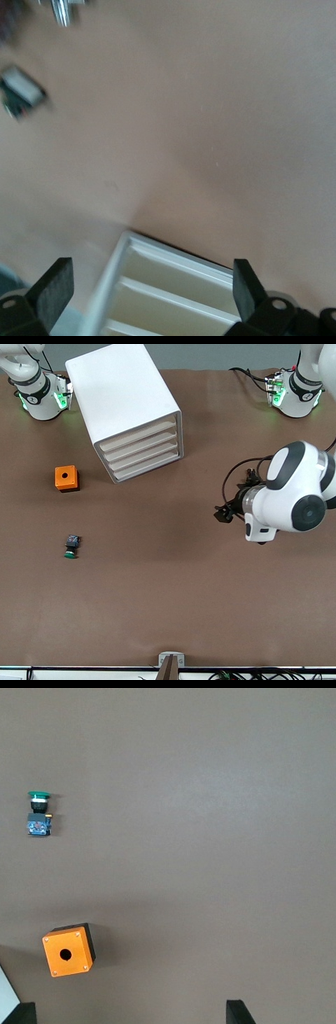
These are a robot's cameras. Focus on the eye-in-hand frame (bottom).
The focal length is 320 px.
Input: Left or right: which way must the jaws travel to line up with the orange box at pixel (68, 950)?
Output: Confirmed: left.
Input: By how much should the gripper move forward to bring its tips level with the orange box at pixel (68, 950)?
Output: Roughly 41.2 cm.
